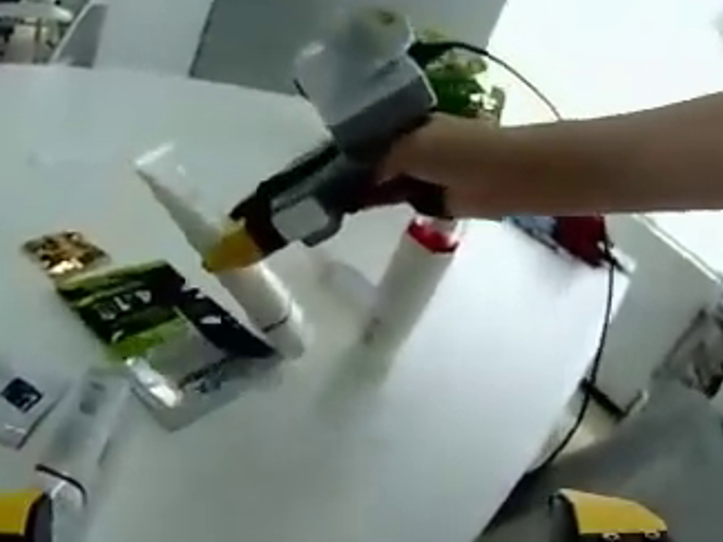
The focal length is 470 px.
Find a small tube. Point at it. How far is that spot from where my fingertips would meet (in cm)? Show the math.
Where the fingertips would meet: at (293, 469), depth ~ 12.4 cm
Small tube: at (264, 299), depth ~ 34.1 cm
Ahead = object depth - fingertip depth = 34.1 - 12.4 = 21.7 cm
Right of the fingertips ~ -2.5 cm
Down from the fingertips ~ -4.1 cm
Straight-line distance = sqrt(ahead**2 + right**2 + down**2) = sqrt(21.7**2 + (-2.5)**2 + (-4.1)**2) = 22.2 cm
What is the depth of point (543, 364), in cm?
53.1
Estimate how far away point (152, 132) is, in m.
0.73
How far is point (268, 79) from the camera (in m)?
3.25
